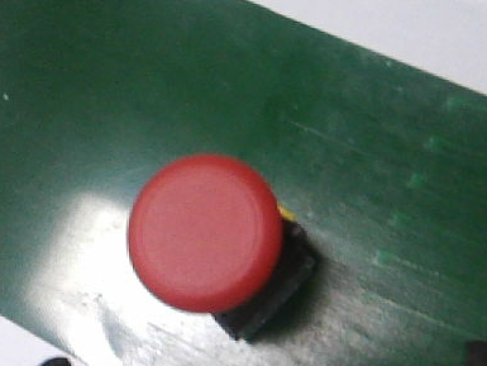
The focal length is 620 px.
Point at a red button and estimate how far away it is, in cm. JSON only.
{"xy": [206, 218], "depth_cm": 14.9}
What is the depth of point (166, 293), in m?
0.147
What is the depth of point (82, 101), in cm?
24.3
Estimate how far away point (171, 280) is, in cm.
14.7
